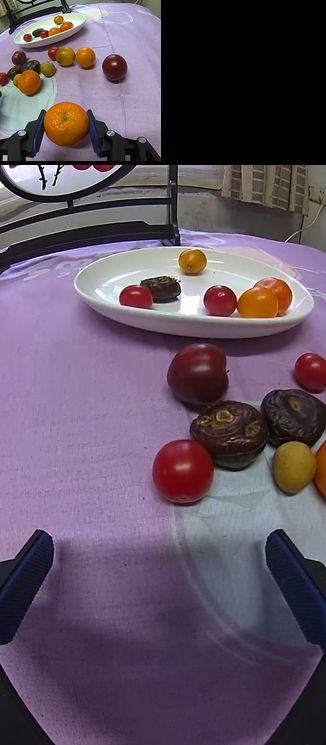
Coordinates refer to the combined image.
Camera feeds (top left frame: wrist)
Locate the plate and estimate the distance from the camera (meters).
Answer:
[77,27], 0.270 meters

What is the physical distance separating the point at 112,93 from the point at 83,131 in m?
0.088

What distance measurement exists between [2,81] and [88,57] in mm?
197

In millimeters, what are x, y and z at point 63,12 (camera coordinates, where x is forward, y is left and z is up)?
(447, 69, 321)

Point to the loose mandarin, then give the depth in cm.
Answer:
(29,82), 16.6 cm

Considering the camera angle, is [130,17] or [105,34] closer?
[105,34]

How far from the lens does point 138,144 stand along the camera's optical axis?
0.205 feet

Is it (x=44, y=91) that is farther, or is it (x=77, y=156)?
(x=44, y=91)

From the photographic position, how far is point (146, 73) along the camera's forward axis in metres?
0.171

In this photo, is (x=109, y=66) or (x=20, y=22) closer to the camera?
(x=109, y=66)

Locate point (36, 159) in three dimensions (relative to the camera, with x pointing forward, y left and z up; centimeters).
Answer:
(10.7, 5.4, -10.3)

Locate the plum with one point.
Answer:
(114, 67)

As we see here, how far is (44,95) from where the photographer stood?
17.9 centimetres

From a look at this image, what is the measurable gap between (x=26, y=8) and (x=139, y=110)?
670 millimetres

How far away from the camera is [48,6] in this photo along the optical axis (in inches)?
38.77

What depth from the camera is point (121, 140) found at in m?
0.067

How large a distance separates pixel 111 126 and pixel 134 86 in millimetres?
75

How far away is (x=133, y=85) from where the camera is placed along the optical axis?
163 mm

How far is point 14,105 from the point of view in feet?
0.560

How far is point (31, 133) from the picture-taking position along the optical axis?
0.238 ft
